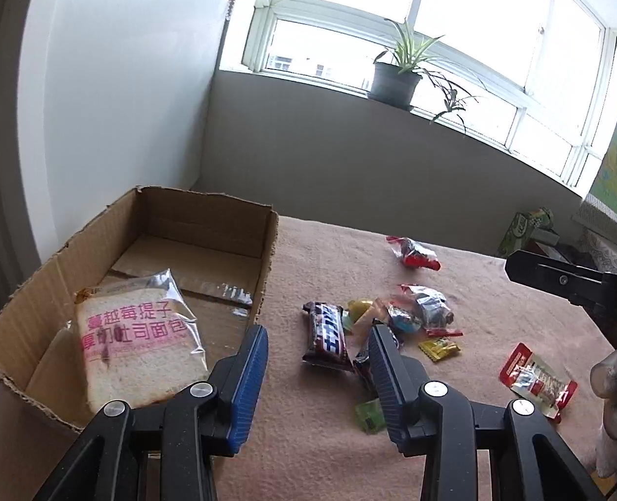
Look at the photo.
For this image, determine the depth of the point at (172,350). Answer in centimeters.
Roughly 16.1 centimeters.
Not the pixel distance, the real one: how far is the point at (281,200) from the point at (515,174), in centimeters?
Somewhere around 80.9 centimeters.
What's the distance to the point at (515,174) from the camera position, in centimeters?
The depth is 85.2 centimeters.
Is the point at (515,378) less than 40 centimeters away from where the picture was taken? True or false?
True
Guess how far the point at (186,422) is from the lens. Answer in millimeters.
About 62 millimeters.
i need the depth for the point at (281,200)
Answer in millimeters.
I'd say 871 millimeters.
